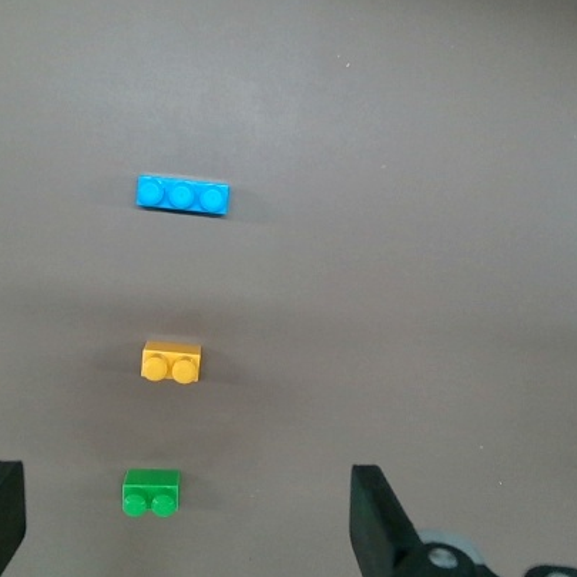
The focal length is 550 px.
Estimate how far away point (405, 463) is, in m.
0.671
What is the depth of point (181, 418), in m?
0.652
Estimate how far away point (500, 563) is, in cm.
69.7
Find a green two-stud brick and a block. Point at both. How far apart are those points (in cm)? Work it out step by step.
Green two-stud brick: pixel (150, 489), depth ≈ 63.0 cm
Block: pixel (161, 193), depth ≈ 56.6 cm
Difference across the image ≈ 33.1 cm
Depth difference = 63.0 - 56.6 = 6.4 cm
Straight-line distance = √(difference across the image² + depth difference²) = √(33.1² + 6.4²) = 33.7 cm
